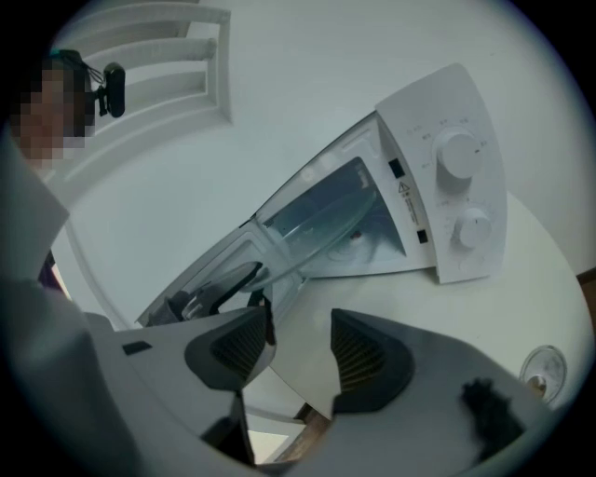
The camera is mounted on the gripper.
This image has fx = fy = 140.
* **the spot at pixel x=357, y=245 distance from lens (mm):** 339
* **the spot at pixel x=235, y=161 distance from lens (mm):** 623
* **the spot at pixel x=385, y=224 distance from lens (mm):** 325
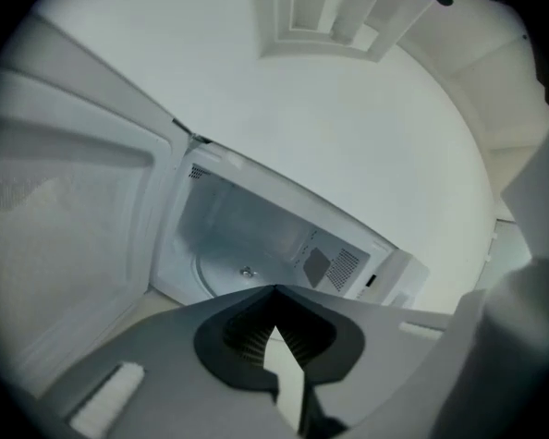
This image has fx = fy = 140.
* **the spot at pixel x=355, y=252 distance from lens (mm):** 212
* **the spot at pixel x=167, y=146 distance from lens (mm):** 106
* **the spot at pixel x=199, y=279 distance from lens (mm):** 218
